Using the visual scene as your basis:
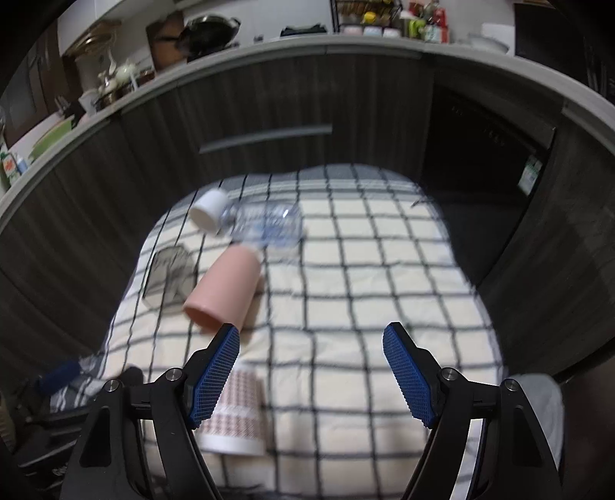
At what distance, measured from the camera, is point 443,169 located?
736mm

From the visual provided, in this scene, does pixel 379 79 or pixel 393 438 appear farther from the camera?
pixel 379 79

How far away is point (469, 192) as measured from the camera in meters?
0.592

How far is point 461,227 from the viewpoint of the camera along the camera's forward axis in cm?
68.2

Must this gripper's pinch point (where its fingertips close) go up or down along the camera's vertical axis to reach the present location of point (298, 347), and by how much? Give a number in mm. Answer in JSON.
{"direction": "down", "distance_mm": 61}

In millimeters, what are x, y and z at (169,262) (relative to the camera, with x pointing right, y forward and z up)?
(-237, 345, 2)

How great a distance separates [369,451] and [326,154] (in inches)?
39.74

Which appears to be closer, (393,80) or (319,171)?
(319,171)

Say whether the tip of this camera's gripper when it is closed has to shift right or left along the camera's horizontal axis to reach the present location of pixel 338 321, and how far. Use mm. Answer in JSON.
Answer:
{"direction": "right", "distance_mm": 32}

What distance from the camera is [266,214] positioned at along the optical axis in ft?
1.075

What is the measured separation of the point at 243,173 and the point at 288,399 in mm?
1014

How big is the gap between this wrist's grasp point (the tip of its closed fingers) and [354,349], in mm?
147

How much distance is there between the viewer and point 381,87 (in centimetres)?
68.6

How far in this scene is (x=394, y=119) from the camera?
78.7 centimetres

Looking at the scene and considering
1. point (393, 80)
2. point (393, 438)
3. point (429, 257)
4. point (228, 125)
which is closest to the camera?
point (393, 438)

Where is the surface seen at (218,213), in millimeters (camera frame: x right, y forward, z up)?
(-156, 372, 85)

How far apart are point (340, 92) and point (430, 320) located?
0.852 meters

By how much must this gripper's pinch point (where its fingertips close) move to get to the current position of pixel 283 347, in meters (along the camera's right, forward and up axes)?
(-0.033, 0.135, -0.061)

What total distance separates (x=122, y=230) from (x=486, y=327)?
4.241 ft

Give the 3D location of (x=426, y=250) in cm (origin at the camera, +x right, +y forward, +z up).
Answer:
(17.7, 33.3, 2.1)

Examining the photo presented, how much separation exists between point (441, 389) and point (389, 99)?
982 millimetres

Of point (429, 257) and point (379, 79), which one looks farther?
point (379, 79)

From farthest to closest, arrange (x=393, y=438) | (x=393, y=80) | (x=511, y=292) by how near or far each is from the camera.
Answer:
(x=393, y=80) > (x=511, y=292) > (x=393, y=438)

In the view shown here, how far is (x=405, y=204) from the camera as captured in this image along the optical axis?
403mm

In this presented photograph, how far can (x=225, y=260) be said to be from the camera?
28.1 cm

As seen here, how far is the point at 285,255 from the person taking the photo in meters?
0.356

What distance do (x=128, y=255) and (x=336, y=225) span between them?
1.047 m
